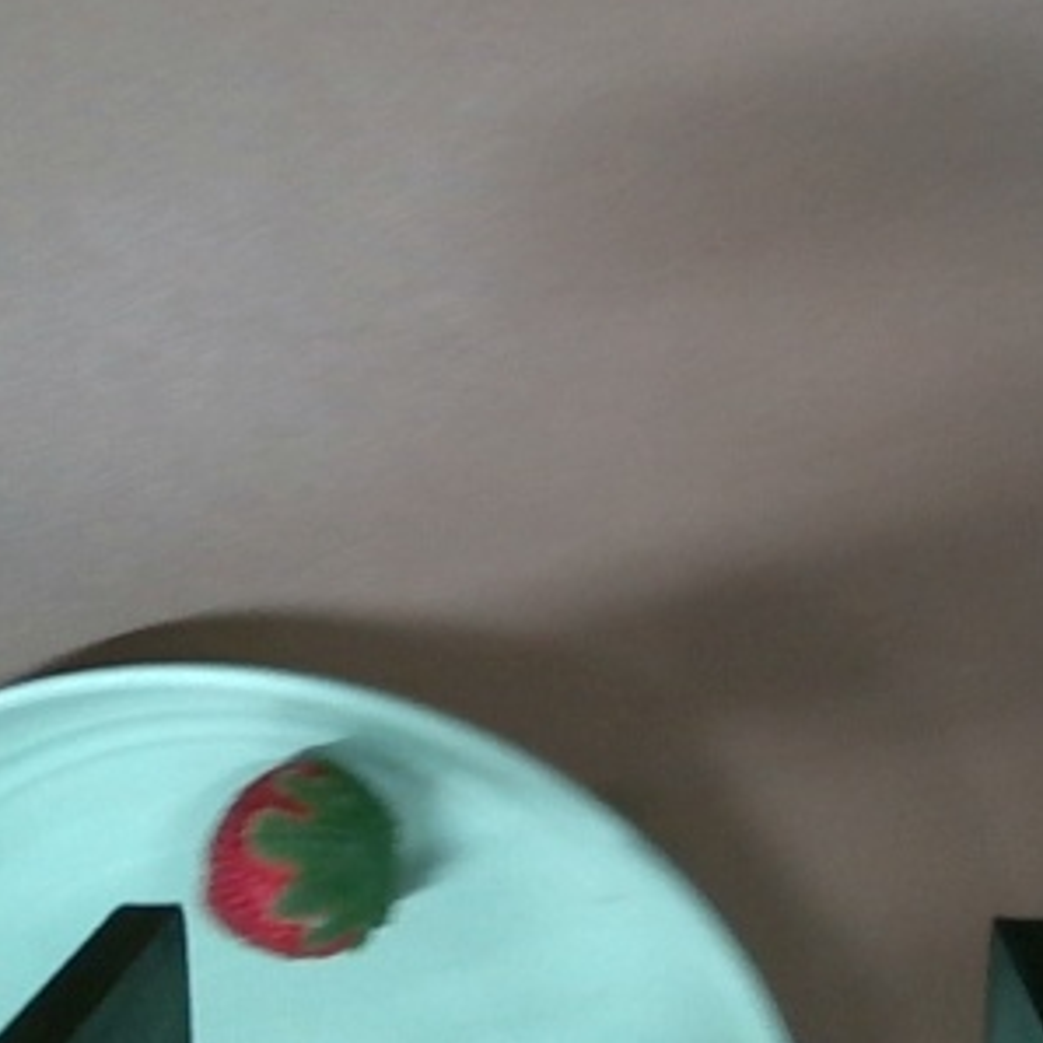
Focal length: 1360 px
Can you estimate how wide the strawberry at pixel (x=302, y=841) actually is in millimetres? 28 mm.
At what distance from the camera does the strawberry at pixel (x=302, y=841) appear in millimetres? 207 mm.
